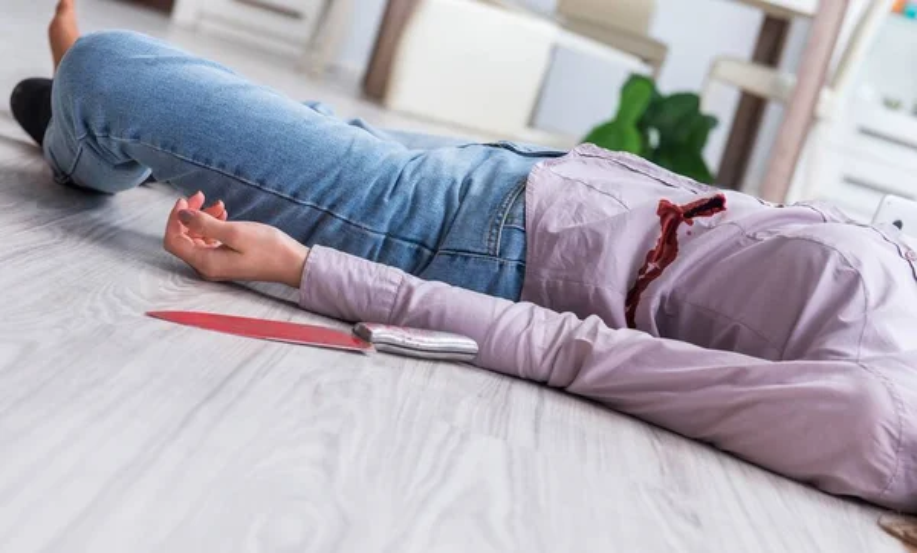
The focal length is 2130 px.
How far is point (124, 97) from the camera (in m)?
2.01
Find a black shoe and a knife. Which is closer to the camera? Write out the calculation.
Black shoe: at (32, 106), depth ≈ 239.0 cm
Knife: at (333, 336), depth ≈ 187.7 cm
Compare the depths: 187.7 < 239.0
Closer to the camera: knife
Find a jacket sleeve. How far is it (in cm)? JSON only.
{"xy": [653, 376], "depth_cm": 191.3}
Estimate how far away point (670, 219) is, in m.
2.00
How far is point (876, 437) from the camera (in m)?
1.82
